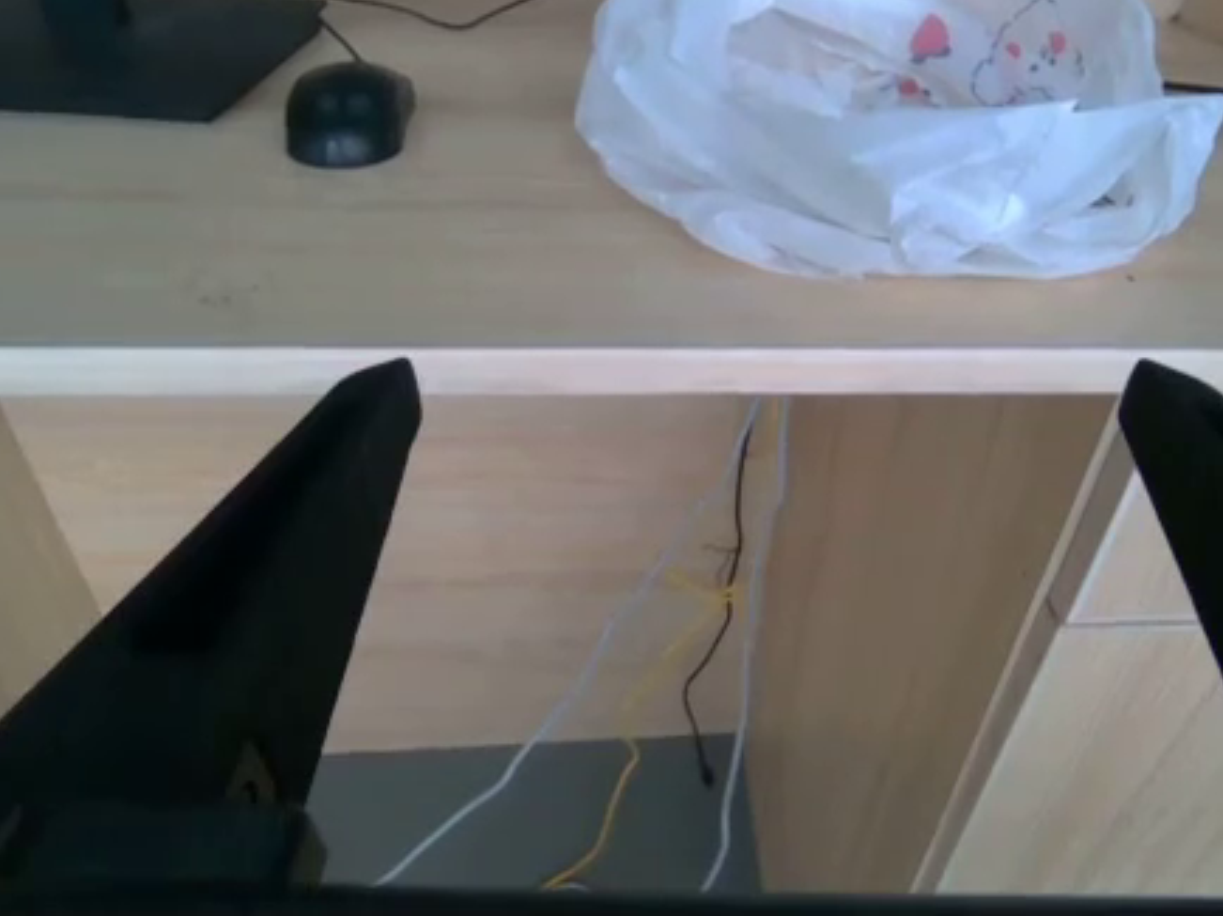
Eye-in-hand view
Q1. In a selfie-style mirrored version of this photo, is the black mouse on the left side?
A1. no

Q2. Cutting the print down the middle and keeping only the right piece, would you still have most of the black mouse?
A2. no

